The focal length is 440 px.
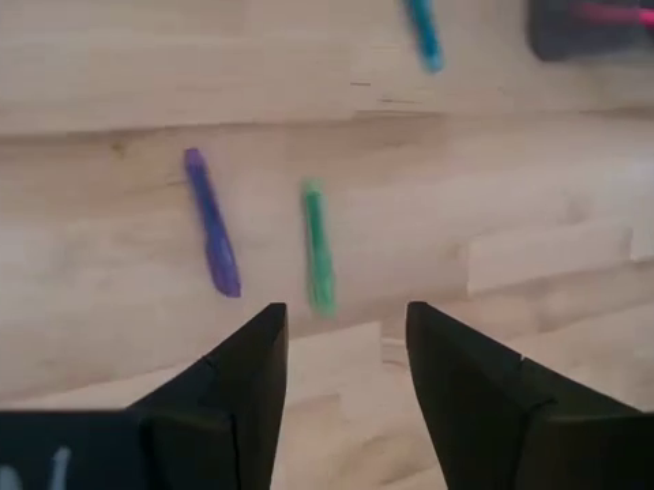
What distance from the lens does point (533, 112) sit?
0.343 metres

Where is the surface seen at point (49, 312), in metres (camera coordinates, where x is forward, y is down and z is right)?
(0.229, 0.036, -0.149)

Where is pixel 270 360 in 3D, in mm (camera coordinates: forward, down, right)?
(79, 21, -10)

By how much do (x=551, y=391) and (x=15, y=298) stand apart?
0.819 ft

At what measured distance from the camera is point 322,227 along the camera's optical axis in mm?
285

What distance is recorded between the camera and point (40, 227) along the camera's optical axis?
22.0cm

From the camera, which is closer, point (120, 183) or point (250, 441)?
point (250, 441)

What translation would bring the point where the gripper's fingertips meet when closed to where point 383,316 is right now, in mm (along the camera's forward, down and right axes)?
(208, 31, 34)

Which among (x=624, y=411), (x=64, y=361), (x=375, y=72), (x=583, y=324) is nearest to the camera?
(x=624, y=411)

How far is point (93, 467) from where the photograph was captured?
36mm

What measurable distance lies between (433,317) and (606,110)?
1.221 ft

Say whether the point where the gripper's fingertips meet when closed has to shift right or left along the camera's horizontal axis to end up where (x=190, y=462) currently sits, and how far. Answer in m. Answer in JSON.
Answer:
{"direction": "left", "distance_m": 0.019}

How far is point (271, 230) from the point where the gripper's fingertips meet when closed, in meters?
0.170

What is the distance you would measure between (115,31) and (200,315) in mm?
160

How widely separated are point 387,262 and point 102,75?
20.6 cm

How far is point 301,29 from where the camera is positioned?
0.259 metres

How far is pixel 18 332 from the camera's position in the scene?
8.82 inches

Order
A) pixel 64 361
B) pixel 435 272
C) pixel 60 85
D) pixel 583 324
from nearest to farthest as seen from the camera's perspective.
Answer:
pixel 60 85, pixel 64 361, pixel 435 272, pixel 583 324

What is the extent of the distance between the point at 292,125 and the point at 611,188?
0.982 feet

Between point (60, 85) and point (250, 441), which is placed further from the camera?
point (60, 85)

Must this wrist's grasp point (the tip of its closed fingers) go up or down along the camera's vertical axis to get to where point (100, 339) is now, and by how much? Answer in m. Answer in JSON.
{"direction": "down", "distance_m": 0.033}

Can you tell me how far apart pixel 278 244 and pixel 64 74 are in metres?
0.145

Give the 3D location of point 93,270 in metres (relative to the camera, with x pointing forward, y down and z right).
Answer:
(0.234, 0.014, -0.127)

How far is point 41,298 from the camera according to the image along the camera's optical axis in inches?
8.89

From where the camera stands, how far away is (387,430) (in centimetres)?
33.8

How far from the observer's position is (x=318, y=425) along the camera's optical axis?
311 millimetres

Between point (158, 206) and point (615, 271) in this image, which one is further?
point (615, 271)
